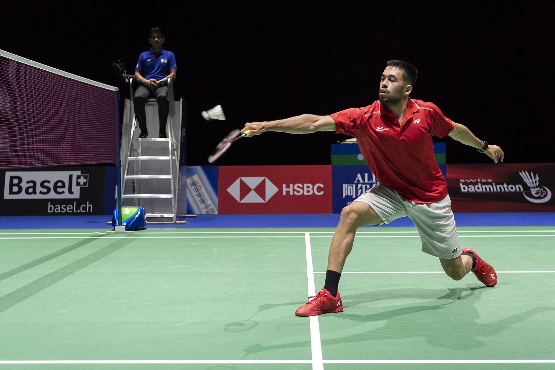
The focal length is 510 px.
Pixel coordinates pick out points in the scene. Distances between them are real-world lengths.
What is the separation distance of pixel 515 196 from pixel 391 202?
6609 millimetres

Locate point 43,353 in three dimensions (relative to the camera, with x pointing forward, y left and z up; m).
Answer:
(2.59, 1.18, -0.85)

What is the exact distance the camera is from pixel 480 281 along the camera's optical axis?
157 inches

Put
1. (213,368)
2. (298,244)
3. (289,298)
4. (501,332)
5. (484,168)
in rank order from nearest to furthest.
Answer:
(213,368)
(501,332)
(289,298)
(298,244)
(484,168)

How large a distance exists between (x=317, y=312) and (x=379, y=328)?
0.43 metres

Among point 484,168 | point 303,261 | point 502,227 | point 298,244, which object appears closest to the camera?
point 303,261

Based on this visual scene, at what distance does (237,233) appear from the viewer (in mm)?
6773

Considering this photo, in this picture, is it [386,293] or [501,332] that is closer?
[501,332]

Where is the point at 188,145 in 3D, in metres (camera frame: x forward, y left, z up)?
(11.05, 1.92, 0.85)

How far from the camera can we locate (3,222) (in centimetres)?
821

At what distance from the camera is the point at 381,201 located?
347 cm

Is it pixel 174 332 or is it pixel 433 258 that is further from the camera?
pixel 433 258

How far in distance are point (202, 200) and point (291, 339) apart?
6584 mm

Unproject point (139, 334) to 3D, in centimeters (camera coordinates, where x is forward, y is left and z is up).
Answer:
(288, 78, -84)

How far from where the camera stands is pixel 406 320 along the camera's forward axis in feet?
10.3

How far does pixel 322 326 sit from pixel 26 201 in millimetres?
7687

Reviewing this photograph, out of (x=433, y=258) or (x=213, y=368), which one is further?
(x=433, y=258)

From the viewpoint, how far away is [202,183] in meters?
9.18

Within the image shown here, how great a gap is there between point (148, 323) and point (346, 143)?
257 inches

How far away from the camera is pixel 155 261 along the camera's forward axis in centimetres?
495

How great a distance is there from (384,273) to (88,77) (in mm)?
8780

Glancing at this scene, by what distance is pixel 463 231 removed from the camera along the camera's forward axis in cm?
682

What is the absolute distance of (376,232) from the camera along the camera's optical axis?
22.5ft
